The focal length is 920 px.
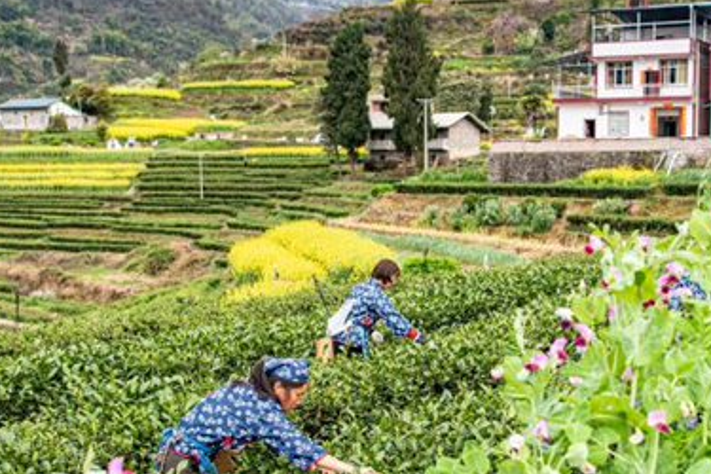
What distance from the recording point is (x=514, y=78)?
75.3m

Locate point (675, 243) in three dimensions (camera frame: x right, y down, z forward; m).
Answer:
(0.97, 0.02, 2.68)

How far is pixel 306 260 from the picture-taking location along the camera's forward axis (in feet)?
86.1

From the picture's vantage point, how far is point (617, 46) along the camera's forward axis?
127 feet

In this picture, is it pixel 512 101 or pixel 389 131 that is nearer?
pixel 389 131

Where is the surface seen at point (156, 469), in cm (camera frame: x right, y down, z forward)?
(-117, 139, 555)

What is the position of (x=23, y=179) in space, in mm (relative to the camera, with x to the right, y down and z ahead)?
(-18097, -3106, 53238)

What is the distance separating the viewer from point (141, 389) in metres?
8.19

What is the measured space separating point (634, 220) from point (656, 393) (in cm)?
2520

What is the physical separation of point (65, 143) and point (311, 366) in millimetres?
62101

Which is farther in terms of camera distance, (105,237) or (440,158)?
(440,158)

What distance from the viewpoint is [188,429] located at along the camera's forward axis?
551cm

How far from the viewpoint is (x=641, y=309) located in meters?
2.62

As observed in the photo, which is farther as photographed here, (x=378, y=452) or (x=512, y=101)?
(x=512, y=101)

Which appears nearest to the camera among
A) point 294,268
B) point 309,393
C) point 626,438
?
point 626,438

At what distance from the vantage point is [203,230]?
39.5 metres

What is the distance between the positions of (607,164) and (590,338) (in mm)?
33404

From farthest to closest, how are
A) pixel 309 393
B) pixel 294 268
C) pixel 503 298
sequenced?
pixel 294 268 → pixel 503 298 → pixel 309 393

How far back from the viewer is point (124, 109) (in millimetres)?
78532

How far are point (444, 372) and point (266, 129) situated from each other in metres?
60.8

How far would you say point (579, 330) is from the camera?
103 inches

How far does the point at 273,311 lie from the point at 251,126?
57.5 meters

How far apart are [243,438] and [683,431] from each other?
342 centimetres
